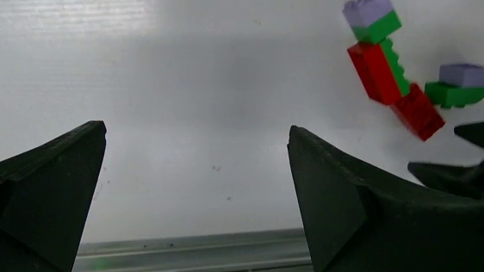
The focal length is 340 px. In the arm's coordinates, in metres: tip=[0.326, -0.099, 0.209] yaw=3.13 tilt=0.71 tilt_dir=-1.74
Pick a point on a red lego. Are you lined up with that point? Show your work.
Red lego: pixel (368, 56)
Going straight down, the gripper lands at: (178, 74)
Error right in the picture ~ 0.182 m
Error up in the picture ~ 0.020 m
Picture right, in the arm's axes = (cos(yaw), sin(yaw)) = (cos(3.13), sin(3.13)) = (-1.000, 0.012)
Picture up, in the arm's axes = (-sin(yaw), cos(yaw)) = (-0.012, -1.000)
Move = error right * picture right + error up * picture up = 0.182 * (-1.000, 0.012) + 0.020 * (-0.012, -1.000) = (-0.182, -0.018) m
Goal = tip + move = (0.326, -0.099) + (-0.182, -0.018) = (0.144, -0.117) m
Length of the move = sqrt((-0.182)**2 + (-0.018)**2) = 0.183 m
Lined up (within 0.02 m)? 0.183 >= 0.02, so no
